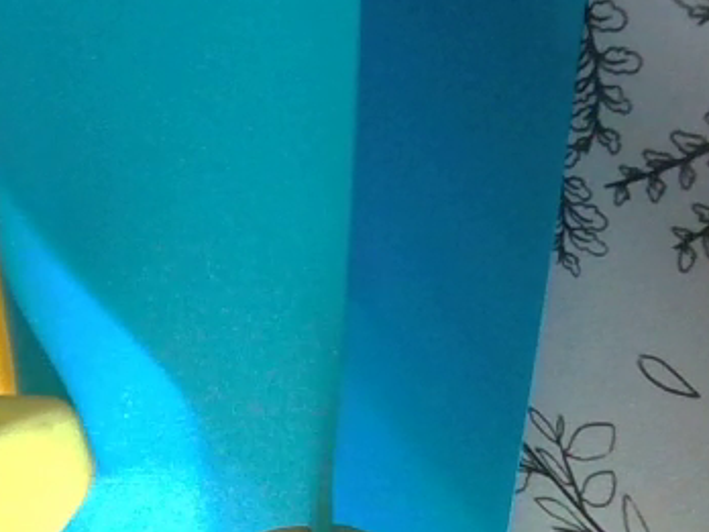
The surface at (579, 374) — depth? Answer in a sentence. It's roughly 7.8 cm from the lens.
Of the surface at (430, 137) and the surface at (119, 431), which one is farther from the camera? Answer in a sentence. The surface at (119, 431) is farther.
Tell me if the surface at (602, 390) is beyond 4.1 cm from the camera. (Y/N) Y
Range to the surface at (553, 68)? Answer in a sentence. It's 7.0 cm away.
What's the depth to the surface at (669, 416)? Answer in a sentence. The camera is 7.2 cm from the surface at (669, 416).
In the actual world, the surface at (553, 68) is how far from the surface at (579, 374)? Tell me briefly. 2.9 cm
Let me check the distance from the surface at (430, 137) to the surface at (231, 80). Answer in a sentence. My estimate is 2.2 cm.
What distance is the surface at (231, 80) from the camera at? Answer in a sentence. I'd estimate 8.2 cm.
